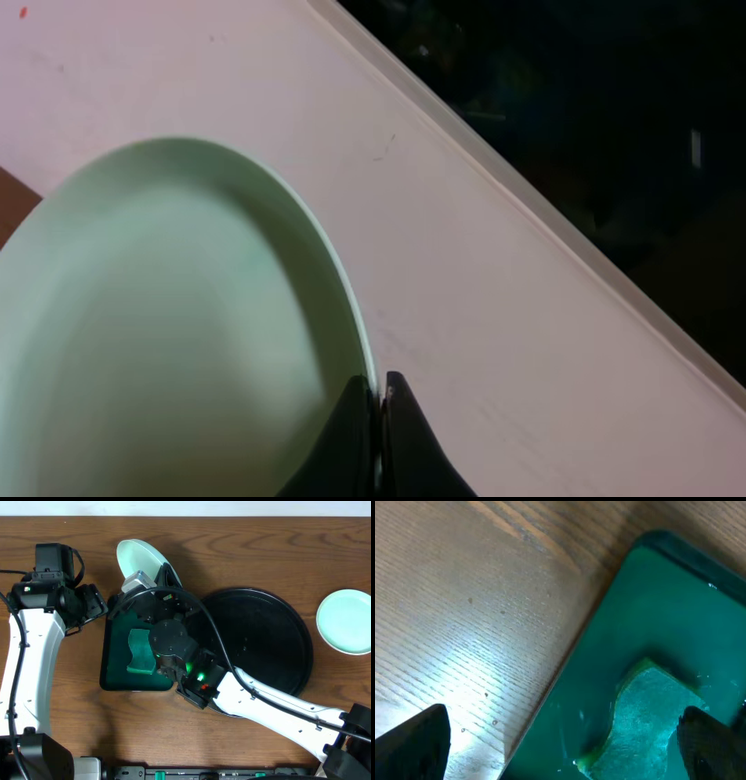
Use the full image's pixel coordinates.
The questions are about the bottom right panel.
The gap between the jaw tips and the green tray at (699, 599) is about 22.5 centimeters.
